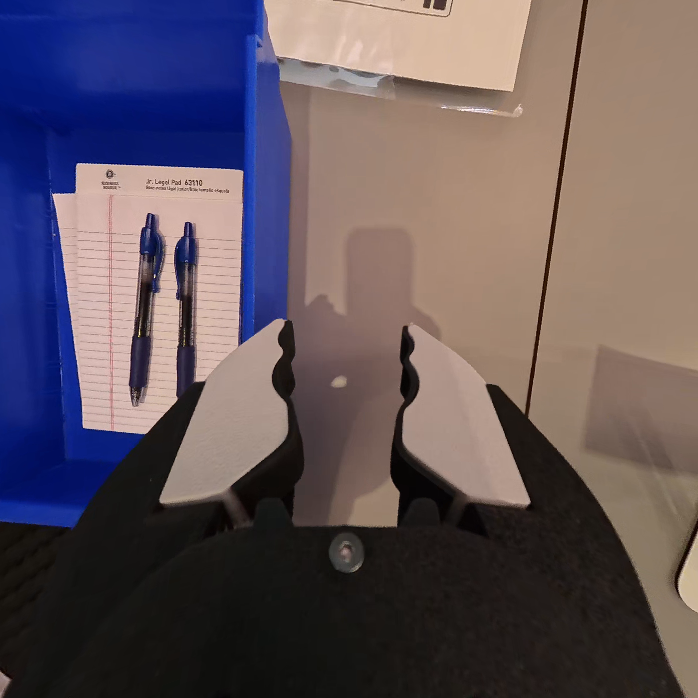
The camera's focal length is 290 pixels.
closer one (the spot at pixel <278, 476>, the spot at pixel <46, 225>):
the spot at pixel <278, 476>
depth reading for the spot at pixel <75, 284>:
23.3cm
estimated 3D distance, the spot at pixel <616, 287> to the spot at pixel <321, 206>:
22.4cm
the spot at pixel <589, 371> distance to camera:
22.3cm
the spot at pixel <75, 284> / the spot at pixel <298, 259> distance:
18.0cm
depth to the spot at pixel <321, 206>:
21.8cm
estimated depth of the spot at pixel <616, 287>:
21.5cm
